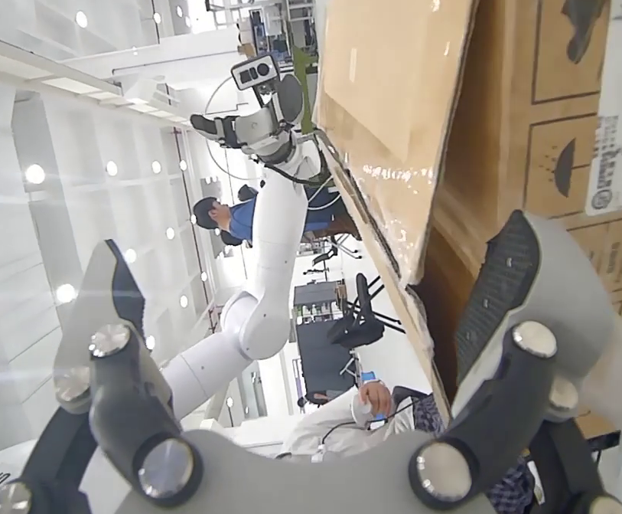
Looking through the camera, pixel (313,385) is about 422cm away.
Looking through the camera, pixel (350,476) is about 6cm away.
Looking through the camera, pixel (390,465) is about 6cm away.
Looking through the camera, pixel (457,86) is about 11cm away.
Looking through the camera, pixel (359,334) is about 321cm away.
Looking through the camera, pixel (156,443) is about 7cm away.
